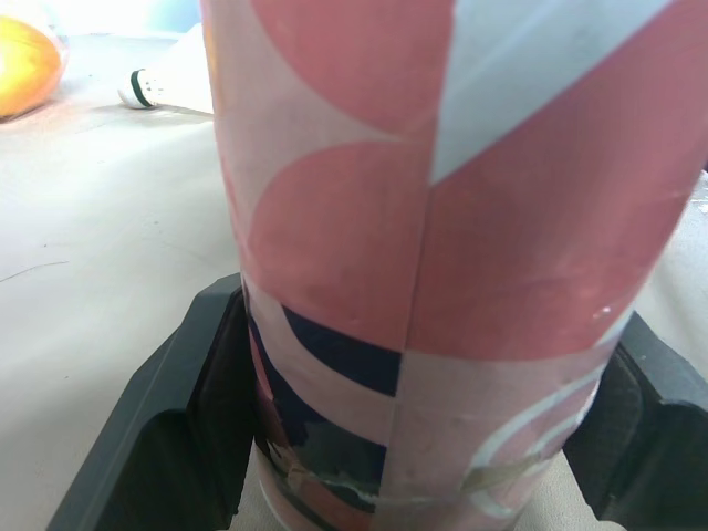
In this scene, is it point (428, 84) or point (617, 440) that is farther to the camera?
point (617, 440)

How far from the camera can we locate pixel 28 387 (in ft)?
0.33

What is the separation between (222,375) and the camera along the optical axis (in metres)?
0.07

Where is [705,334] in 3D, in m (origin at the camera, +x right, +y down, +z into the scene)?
(0.100, 0.020, 0.121)

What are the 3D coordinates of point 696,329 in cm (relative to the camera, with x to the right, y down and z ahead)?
(9.9, 1.9, 12.3)

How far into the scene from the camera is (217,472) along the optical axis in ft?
0.21

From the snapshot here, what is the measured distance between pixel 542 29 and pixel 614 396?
53 millimetres

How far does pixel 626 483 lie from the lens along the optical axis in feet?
0.21

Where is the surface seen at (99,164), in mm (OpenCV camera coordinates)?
(-128, -50, 216)

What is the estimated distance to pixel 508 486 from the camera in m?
0.06

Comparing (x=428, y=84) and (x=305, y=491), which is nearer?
(x=428, y=84)

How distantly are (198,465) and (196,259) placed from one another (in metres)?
0.10

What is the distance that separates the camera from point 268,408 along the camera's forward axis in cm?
6.7

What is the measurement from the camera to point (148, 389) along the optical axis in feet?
0.20

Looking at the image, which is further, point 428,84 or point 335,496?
point 335,496

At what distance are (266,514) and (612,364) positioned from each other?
0.07m

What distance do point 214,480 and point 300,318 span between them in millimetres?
31

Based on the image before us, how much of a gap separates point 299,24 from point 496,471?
61 millimetres

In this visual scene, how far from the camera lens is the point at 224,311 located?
70mm

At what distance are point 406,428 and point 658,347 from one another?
0.135ft

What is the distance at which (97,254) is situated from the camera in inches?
5.88
